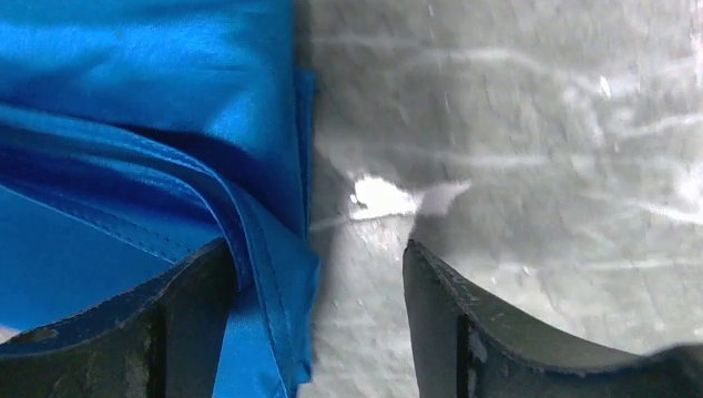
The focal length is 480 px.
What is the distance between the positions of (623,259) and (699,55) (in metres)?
0.058

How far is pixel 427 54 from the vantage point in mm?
121

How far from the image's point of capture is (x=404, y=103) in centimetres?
12.9

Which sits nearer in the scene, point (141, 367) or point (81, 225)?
point (141, 367)

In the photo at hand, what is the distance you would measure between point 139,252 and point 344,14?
11.1 centimetres

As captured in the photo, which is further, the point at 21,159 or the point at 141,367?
the point at 21,159

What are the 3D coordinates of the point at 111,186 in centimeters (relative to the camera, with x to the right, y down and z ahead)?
(-8.1, -0.4, 15.8)

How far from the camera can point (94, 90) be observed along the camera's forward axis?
0.142 meters

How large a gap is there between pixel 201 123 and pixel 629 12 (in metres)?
0.113

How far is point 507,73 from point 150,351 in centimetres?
10.1

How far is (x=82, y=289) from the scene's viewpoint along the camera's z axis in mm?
185

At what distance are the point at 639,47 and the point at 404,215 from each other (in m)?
0.074

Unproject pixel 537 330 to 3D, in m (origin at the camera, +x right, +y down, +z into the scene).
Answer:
(0.031, 0.022, 0.081)

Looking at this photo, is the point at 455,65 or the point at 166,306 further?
the point at 455,65

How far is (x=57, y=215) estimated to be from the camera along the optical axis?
174mm

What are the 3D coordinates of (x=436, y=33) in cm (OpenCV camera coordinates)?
(2.1, -4.1, 11.8)

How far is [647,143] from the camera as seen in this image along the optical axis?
121 mm

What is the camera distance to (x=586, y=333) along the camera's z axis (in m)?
0.155

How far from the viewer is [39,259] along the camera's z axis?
18.5cm

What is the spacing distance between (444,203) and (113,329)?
0.095m

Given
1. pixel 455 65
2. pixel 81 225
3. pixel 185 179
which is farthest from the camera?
pixel 81 225

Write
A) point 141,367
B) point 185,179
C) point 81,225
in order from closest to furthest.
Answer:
point 141,367 < point 185,179 < point 81,225

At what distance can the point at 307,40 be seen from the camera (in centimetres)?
12.6
